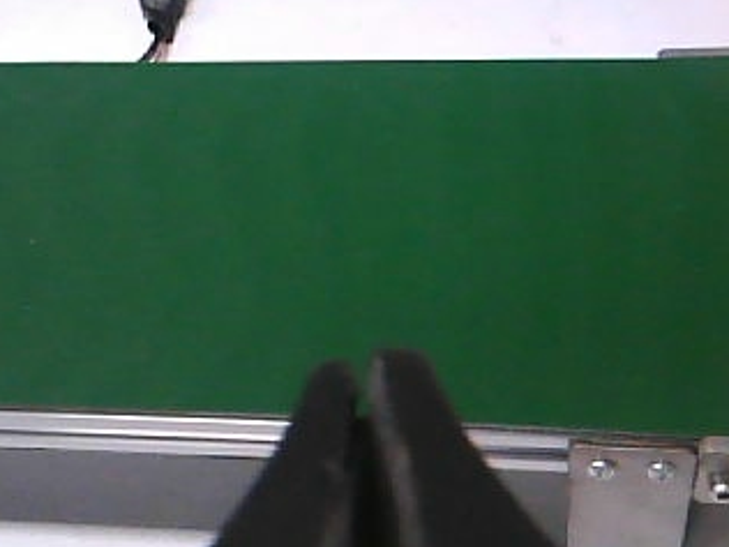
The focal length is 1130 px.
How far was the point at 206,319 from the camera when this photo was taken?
1.138 ft

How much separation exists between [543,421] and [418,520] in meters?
0.232

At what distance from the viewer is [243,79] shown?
1.345ft

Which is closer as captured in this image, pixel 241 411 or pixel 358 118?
pixel 241 411

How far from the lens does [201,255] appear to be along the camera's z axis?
36.3 centimetres

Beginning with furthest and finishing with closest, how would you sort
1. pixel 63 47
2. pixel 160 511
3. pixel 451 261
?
1. pixel 63 47
2. pixel 160 511
3. pixel 451 261

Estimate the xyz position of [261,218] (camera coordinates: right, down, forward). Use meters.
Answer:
(-0.034, -0.018, 0.369)

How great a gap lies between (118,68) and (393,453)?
353 mm

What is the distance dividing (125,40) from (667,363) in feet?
1.078

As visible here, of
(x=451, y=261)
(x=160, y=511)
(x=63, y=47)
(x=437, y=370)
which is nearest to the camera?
(x=437, y=370)

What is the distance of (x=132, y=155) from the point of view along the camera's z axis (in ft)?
1.288

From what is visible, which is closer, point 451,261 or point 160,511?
point 451,261

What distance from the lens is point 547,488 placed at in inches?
12.81

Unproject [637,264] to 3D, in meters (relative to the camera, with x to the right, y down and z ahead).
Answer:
(0.082, -0.003, 0.339)

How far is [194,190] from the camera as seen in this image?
0.380 metres

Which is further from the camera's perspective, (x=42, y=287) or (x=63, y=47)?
(x=63, y=47)

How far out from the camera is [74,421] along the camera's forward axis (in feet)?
1.104

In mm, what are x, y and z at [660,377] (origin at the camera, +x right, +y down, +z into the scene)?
(81, 28, 316)

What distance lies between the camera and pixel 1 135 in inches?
16.00

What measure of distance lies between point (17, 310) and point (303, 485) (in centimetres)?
28.7

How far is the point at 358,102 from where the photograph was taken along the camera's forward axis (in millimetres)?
395

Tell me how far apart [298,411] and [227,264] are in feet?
0.849

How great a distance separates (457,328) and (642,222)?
0.068 meters
